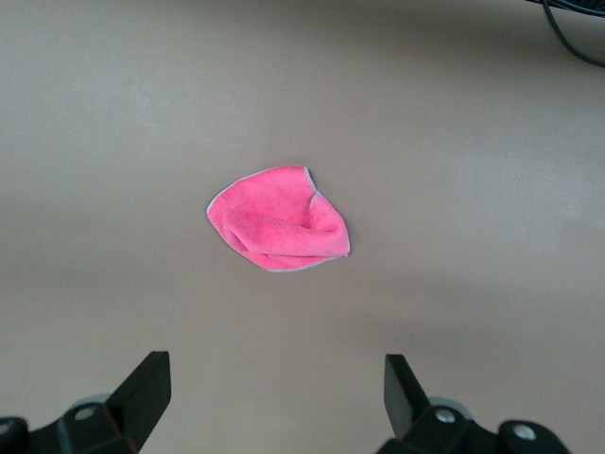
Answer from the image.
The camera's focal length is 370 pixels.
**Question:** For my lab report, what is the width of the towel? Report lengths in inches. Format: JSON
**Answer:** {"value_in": 6.7}

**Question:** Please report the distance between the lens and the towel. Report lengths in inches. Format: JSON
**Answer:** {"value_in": 21.8}

